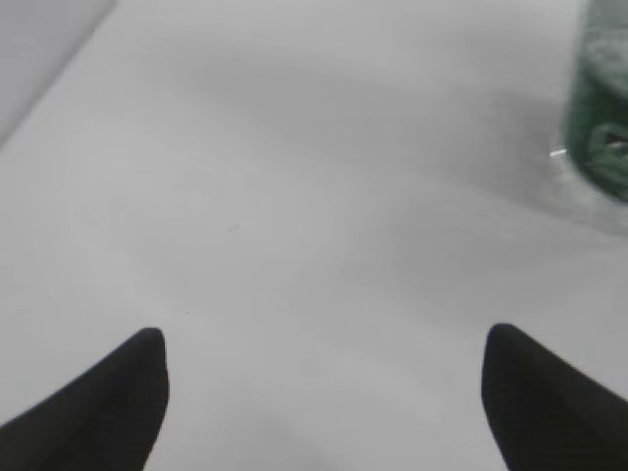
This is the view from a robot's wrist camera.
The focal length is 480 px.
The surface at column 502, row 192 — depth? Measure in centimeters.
I'd estimate 21.6 centimeters.
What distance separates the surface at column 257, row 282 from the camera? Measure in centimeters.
24.1 centimeters.
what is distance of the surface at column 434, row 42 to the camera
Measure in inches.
About 10.4 inches.
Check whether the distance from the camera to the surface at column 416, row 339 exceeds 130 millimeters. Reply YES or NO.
YES.
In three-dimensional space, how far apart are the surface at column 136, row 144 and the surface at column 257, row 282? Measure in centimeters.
Looks like 12.9 centimeters.
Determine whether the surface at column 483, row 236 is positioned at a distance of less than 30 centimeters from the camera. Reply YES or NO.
YES.
